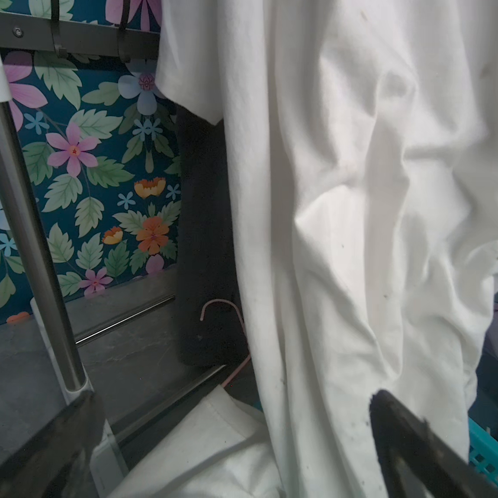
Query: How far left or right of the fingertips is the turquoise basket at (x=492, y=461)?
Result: Right 279 millimetres.
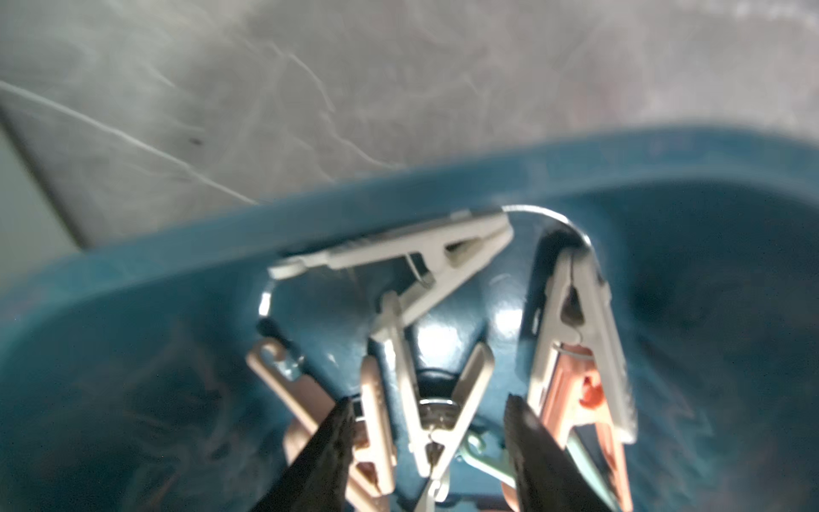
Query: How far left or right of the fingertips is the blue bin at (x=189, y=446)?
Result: Left 72 millimetres.
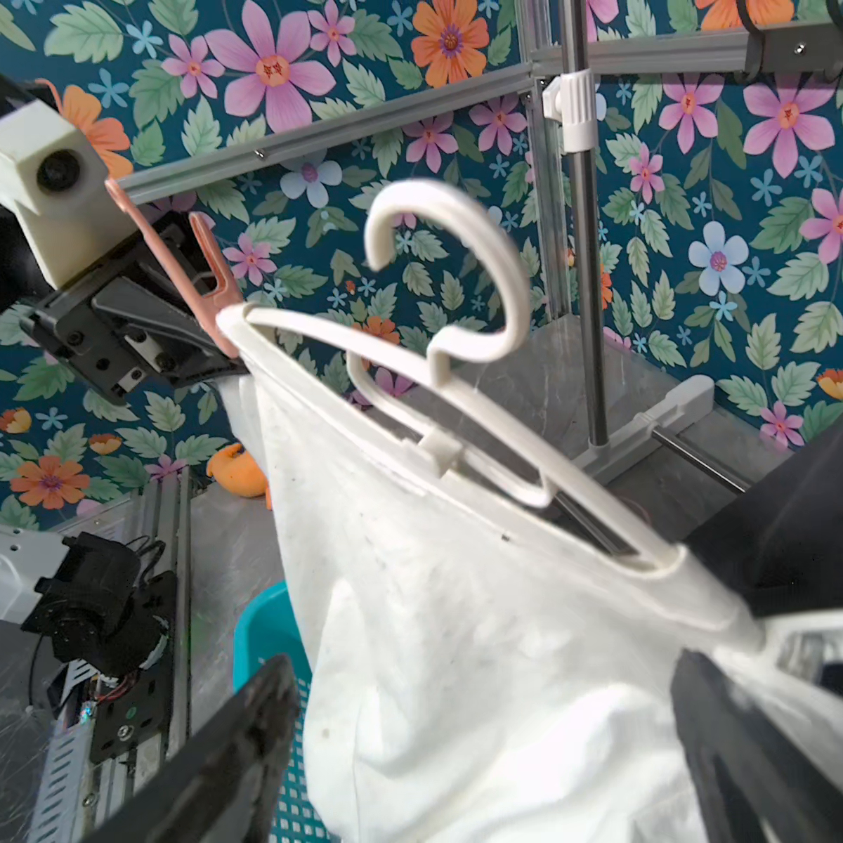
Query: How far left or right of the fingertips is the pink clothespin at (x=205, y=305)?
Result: Left 125 millimetres.
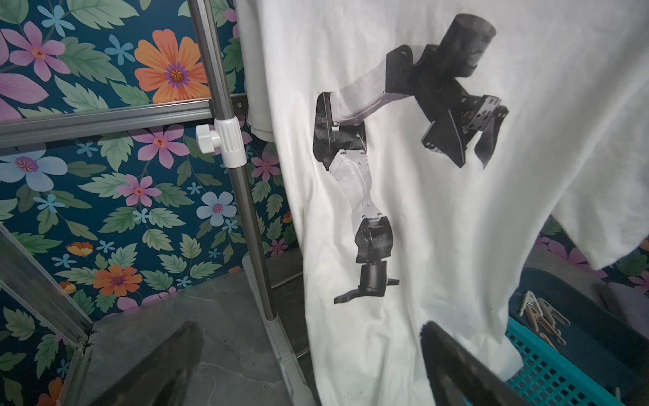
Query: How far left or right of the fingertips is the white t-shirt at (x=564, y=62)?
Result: Right 224 millimetres.
